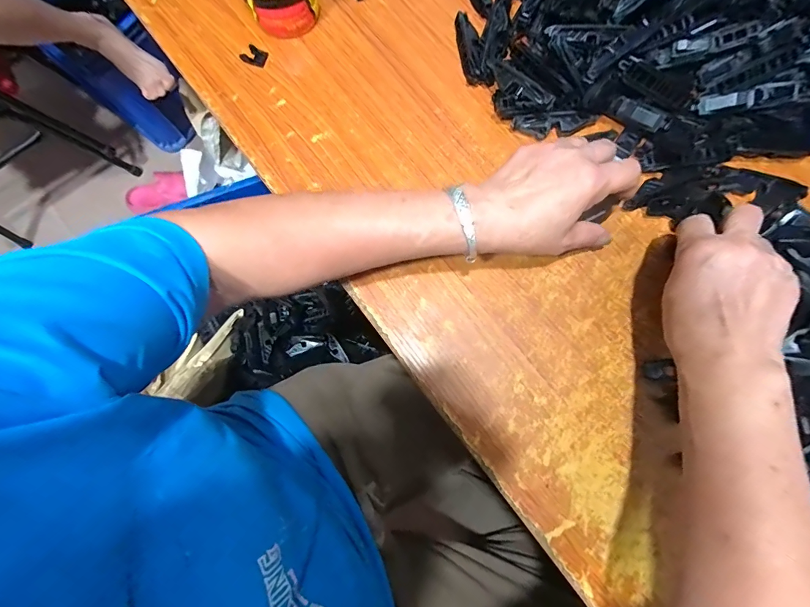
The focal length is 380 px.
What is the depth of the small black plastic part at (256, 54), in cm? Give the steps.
Edges: (240, 54), (264, 67)
Real span ≈ 2.9 cm
Span in pixels = √((264 - 240)² + (67 - 54)²) = 27 px
Depth = focal length × real span / span in pixels = 380 × 2.9 / 27 = 40.8 cm
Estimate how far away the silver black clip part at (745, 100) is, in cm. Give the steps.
Edges: (695, 111), (809, 89)
Real span ≈ 10.4 cm
Span in pixels = √((809 - 695)² + (111 - 89)²) = 116 px
Depth = focal length × real span / span in pixels = 380 × 10.4 / 116 = 34.1 cm
